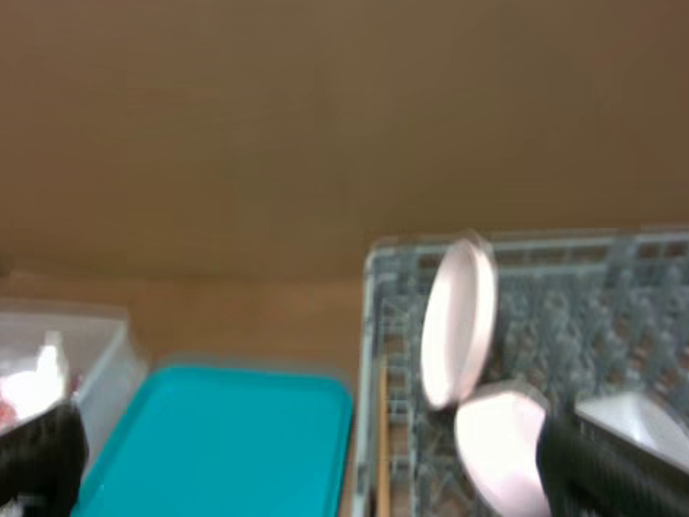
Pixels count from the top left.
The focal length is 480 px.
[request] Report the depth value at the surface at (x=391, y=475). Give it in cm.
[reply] Roughly 50.9 centimetres from the viewpoint.
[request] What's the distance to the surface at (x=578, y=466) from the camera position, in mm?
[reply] 84 millimetres, roughly.
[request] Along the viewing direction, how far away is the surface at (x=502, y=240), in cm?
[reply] The depth is 67.5 centimetres.
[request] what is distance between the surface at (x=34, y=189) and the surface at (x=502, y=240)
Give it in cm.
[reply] approx 78.3 centimetres
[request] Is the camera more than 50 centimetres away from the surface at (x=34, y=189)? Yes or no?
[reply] Yes
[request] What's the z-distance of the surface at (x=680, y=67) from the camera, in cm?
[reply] 54.8 centimetres, roughly.
